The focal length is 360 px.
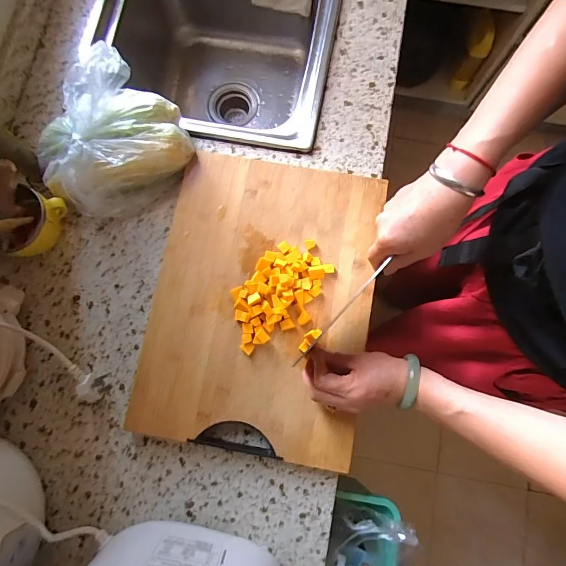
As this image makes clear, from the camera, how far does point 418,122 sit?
1.368m

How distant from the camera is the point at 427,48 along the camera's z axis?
114.0 cm

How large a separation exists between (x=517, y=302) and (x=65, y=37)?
30.31 inches

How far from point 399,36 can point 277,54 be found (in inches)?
12.69

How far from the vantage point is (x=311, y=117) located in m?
0.552

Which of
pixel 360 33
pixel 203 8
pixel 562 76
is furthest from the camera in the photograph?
pixel 203 8

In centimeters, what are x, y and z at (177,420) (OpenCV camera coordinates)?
(-13.2, 17.2, 44.6)

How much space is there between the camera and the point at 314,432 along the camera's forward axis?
1.485 feet

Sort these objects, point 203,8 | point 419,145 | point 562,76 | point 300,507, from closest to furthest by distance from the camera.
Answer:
point 562,76, point 300,507, point 203,8, point 419,145

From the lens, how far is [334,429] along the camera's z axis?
45.3cm

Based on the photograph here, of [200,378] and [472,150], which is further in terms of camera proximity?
[200,378]

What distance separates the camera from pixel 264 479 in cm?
46.6

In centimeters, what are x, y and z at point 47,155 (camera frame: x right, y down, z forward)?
(-33.5, -18.1, 50.6)

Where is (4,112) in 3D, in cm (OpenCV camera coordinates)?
(-42.1, -25.7, 53.9)

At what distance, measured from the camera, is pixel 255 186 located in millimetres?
512

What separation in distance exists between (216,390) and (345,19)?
616mm

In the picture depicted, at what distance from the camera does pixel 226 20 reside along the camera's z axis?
2.506ft

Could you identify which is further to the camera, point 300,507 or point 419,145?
point 419,145

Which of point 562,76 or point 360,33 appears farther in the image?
point 360,33

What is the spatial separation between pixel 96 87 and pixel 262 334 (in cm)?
38.5

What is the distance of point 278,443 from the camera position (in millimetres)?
450

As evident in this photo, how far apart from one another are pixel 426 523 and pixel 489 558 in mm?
234

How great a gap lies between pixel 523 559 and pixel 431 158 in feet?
4.643
